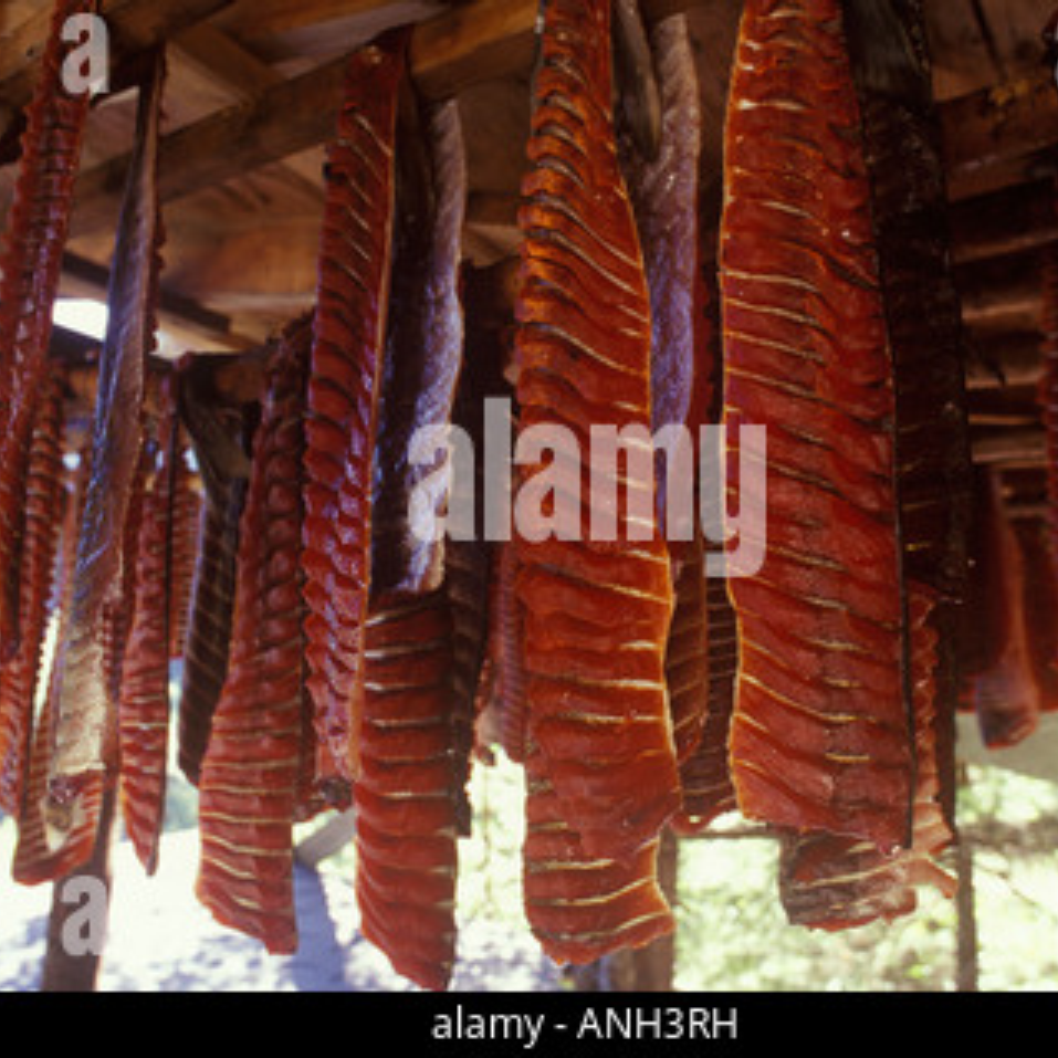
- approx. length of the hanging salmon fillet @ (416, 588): 52 centimeters
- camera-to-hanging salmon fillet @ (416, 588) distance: 58 centimeters
